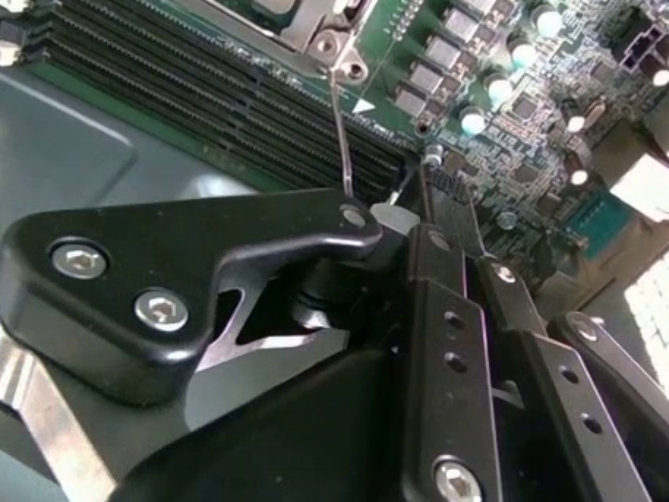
depth at pixel [101, 188]: 201 mm
the cpu cover located at [333, 3] range from camera: 182 mm
pixel [444, 404] depth: 74 mm
depth to pixel [69, 215]: 84 mm
range to pixel [615, 101]: 194 mm
depth at pixel [619, 365]: 109 mm
camera depth of pixel [205, 455]: 63 mm
pixel [379, 100] camera range: 207 mm
